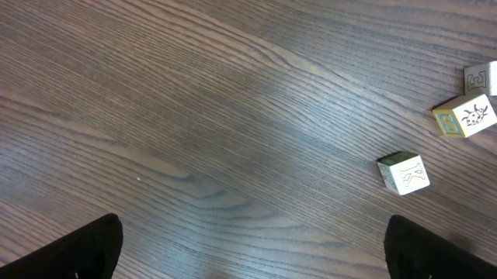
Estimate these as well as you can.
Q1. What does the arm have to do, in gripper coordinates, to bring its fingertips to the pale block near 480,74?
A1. right: 214 millimeters, up: 25 millimeters, forward: 165 millimeters

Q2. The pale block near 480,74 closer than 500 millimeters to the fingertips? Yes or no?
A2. yes

